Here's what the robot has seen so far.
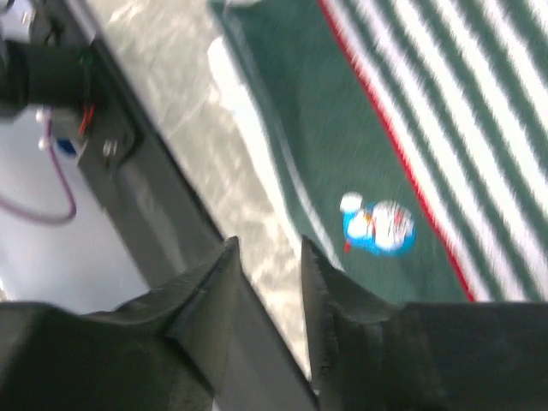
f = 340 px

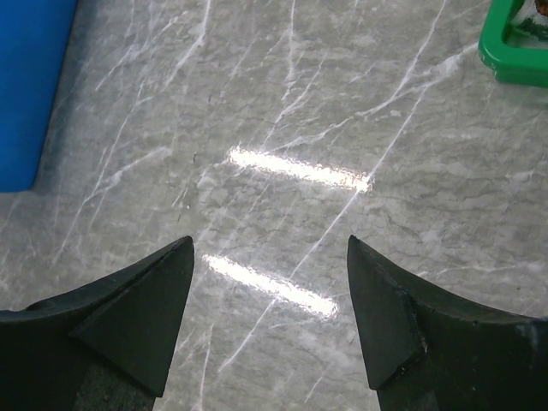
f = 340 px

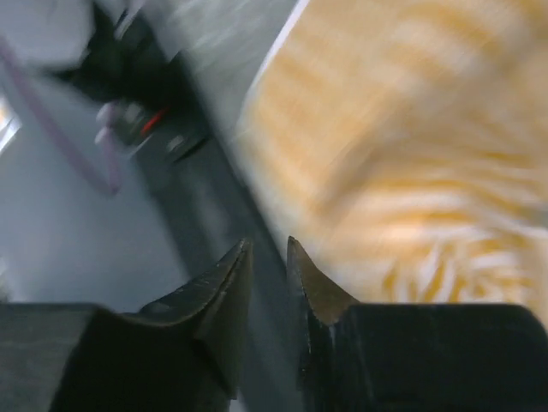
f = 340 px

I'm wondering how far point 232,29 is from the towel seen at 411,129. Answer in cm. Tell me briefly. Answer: Estimated: 22.4 centimeters.
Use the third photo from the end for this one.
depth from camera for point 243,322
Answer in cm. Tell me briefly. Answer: Its depth is about 30.7 centimeters.
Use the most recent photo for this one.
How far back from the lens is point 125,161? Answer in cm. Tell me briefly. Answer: Around 45.0 centimeters.
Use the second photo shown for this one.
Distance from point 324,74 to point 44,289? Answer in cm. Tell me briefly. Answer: Just about 46.9 centimeters.
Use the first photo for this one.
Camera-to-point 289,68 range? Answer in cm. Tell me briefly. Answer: Somewhere near 23.4 centimeters.
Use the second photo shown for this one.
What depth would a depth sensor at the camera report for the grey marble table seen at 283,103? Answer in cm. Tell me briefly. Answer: Looks like 33.1 centimeters.
